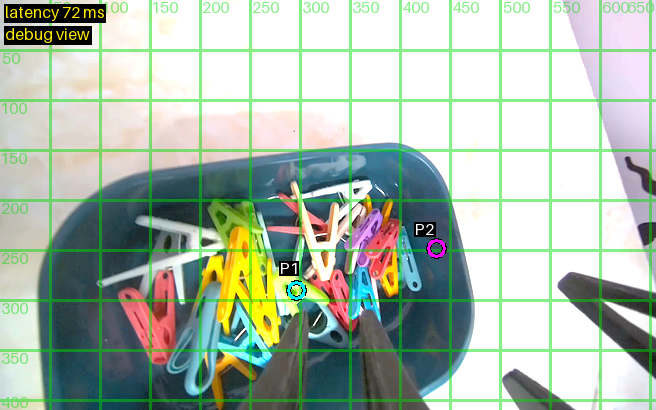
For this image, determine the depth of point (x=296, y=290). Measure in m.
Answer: Close to 0.176 metres.
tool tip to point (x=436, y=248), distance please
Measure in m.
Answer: I'd put it at 0.148 metres.
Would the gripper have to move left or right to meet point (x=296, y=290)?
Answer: Left, as far as I can tell.
